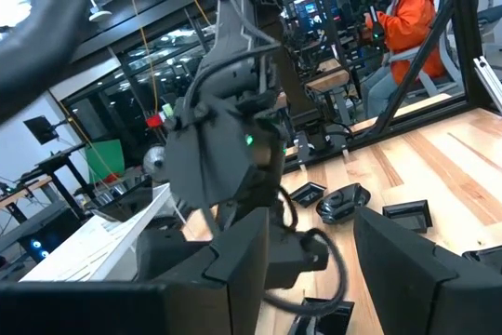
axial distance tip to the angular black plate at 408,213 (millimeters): 279
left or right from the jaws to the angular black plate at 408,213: right
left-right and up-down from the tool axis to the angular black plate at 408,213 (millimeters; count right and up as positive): (162, -145)
